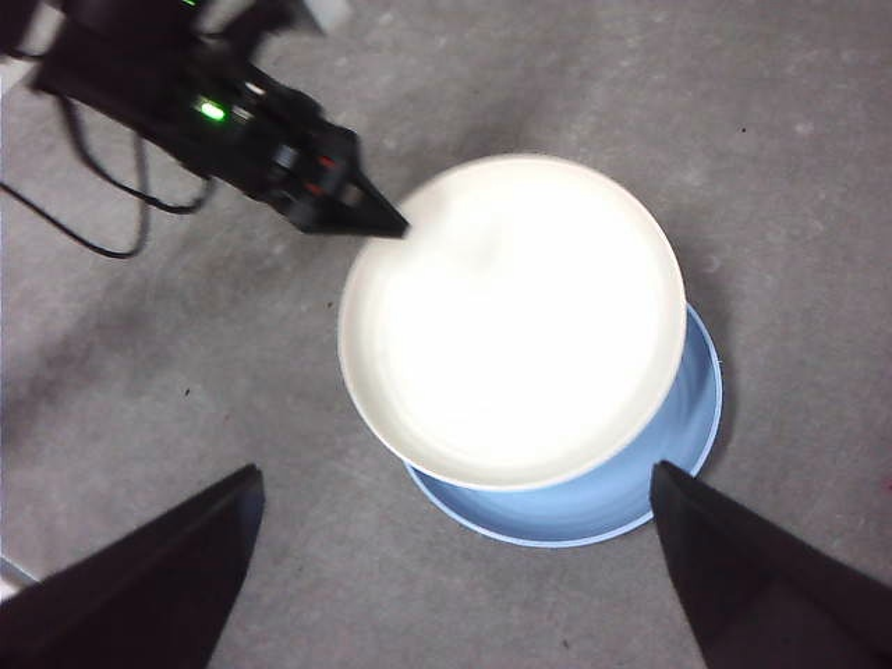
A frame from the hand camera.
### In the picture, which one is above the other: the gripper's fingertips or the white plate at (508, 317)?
the white plate at (508, 317)

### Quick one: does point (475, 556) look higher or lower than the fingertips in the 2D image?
lower

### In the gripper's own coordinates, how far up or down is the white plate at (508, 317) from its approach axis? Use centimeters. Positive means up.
-6.0

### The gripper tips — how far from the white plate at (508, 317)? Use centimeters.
27.3

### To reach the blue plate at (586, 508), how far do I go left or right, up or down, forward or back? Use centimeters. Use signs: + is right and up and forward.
(+7.3, -15.2, +19.5)

